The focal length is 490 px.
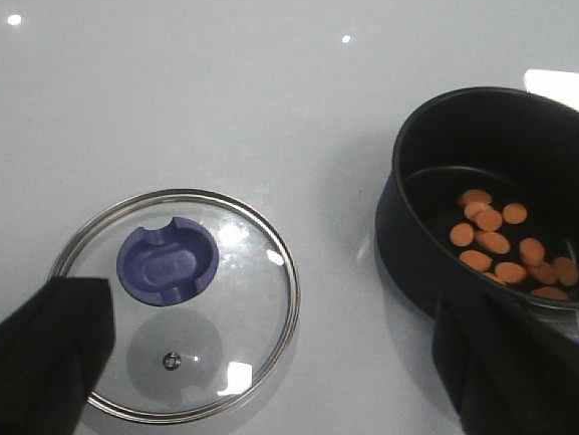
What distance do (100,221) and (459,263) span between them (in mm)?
258

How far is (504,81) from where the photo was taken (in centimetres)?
49.5

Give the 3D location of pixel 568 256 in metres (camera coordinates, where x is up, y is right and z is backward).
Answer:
(-0.030, 0.213, -0.385)

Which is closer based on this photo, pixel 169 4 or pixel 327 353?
pixel 327 353

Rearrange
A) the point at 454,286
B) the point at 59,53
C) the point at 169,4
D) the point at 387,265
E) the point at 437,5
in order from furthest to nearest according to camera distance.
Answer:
the point at 437,5
the point at 169,4
the point at 59,53
the point at 387,265
the point at 454,286

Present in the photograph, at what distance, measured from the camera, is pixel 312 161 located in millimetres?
424

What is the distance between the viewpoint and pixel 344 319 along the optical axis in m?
0.35

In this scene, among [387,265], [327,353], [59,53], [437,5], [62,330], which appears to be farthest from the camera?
[437,5]

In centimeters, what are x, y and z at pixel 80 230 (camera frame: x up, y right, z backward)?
(-1.0, -15.4, -36.3)

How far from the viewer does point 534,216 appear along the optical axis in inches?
15.95

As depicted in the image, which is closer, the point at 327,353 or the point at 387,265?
the point at 327,353

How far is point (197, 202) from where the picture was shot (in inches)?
15.39

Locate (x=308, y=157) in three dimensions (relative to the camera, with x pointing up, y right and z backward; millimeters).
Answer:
(52, 17, -426)

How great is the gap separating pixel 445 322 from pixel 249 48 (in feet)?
1.46

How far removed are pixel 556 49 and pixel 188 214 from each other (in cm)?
42.9

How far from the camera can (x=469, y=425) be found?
0.09 m

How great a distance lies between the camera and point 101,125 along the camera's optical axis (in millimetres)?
426

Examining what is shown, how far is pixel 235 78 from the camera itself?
0.47 m

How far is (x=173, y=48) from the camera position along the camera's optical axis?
0.49 metres

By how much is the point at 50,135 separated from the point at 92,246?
12.0 centimetres

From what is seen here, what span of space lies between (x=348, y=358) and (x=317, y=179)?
14.9 centimetres

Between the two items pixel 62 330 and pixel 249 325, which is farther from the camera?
pixel 249 325

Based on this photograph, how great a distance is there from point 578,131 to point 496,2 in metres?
0.29
